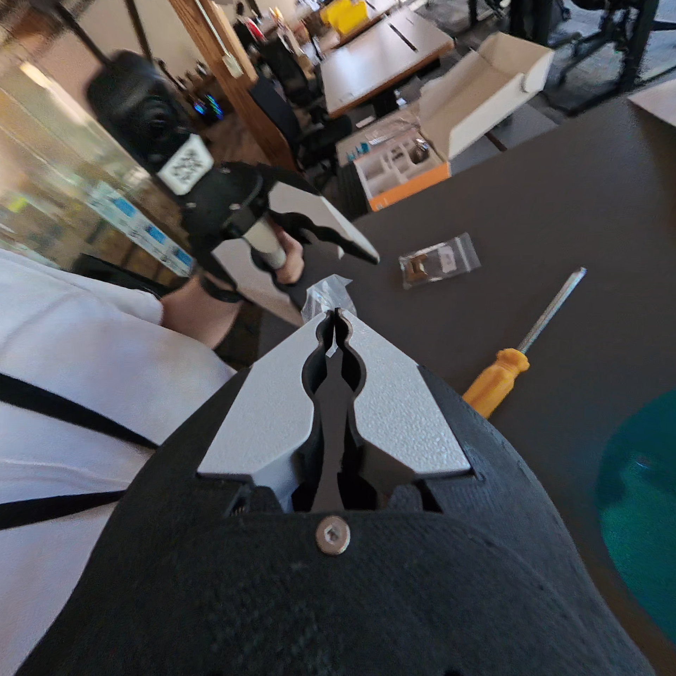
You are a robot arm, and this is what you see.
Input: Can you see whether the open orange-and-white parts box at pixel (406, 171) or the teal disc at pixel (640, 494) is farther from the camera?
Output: open orange-and-white parts box
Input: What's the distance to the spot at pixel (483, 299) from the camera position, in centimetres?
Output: 21.1
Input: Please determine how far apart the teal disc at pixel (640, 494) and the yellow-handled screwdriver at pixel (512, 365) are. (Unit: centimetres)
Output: 7.4
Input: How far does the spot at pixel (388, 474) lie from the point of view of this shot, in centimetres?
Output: 6.7
